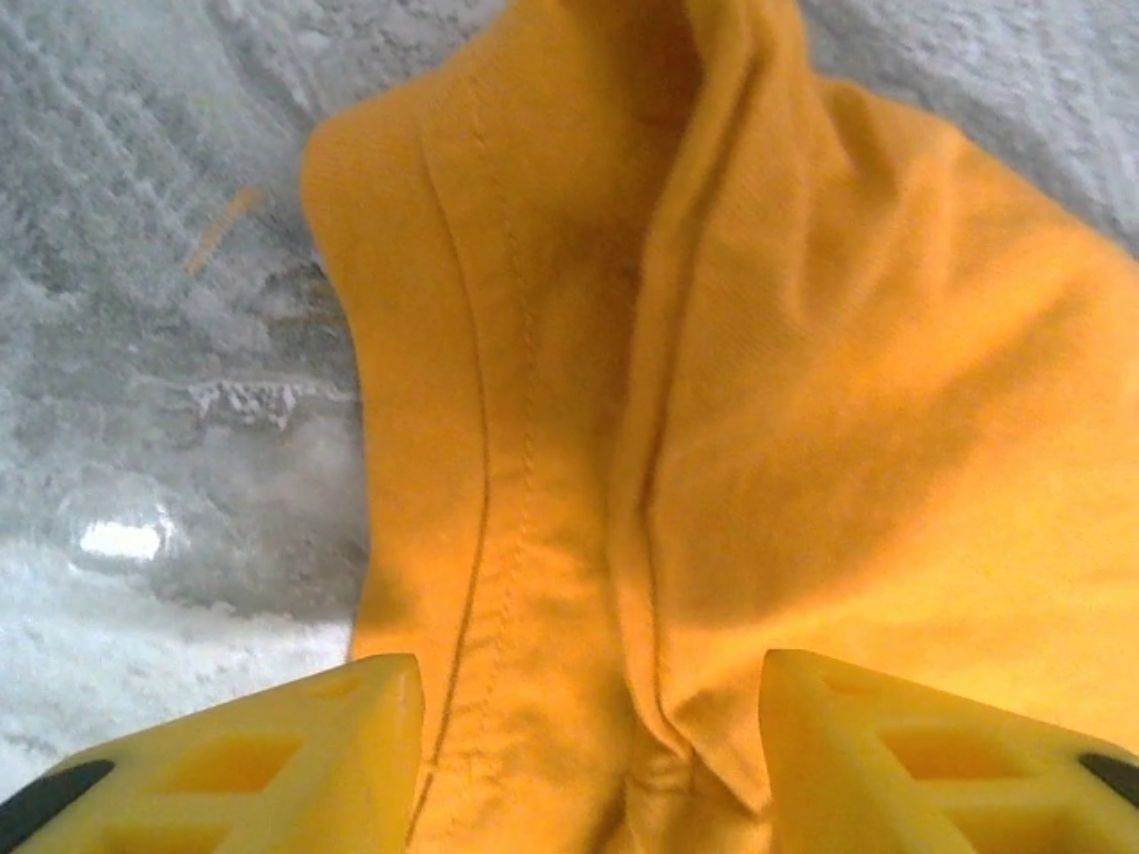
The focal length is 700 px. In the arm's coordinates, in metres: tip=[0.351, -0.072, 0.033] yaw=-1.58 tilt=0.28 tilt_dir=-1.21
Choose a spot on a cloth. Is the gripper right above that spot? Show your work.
Cloth: at (741, 369)
Going straight down, the gripper lands at: (560, 620)
Error right in the picture ≈ 0.016 m
Error up in the picture ≈ 0.044 m
Picture right, in the arm's axes = (cos(yaw), sin(yaw)) = (cos(-1.58), sin(-1.58)) = (-0.009, -1.000)
Picture up, in the arm's axes = (-sin(yaw), cos(yaw)) = (1.000, -0.009)
Move = error right × picture right + error up × picture up = 0.016 × (-0.009, -1.000) + 0.044 × (1.000, -0.009) = (0.044, -0.016) m
Goal = tip + move = (0.351, -0.072) + (0.044, -0.016) = (0.395, -0.088) m
Length of the move = √(0.044² + (-0.016)²) = 0.047 m
Lined up (within 0.02 m)? 0.047 ≥ 0.02, so no
